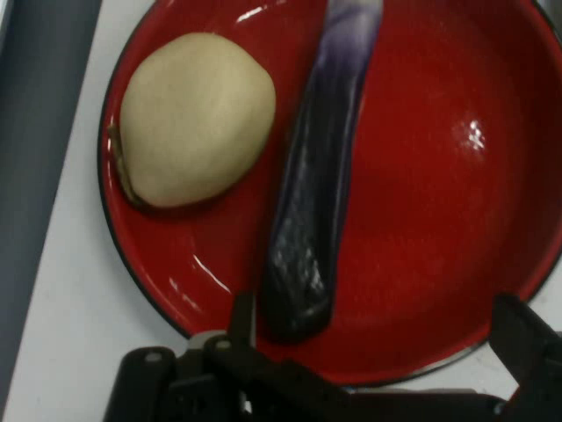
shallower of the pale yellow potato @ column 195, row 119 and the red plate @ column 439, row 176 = pale yellow potato
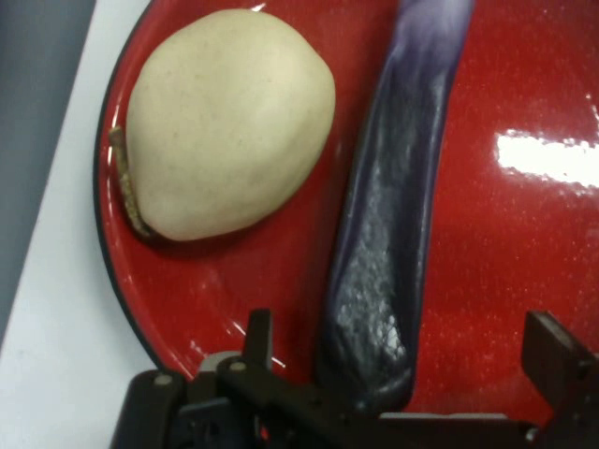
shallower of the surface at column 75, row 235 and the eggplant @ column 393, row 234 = eggplant @ column 393, row 234
